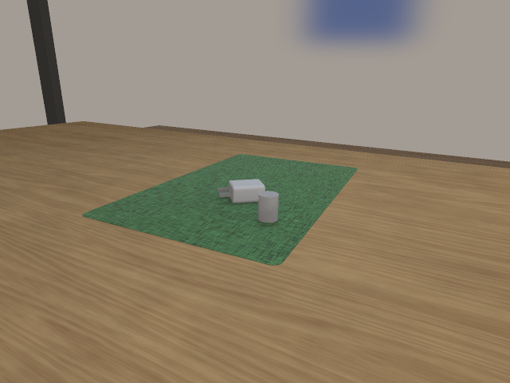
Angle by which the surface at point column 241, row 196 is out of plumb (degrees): 1°
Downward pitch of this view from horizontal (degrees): 18°
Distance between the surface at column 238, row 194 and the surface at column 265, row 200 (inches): 2.8 inches
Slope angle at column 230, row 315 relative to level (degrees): 0°
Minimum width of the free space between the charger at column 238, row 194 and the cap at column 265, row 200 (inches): 1.8 inches
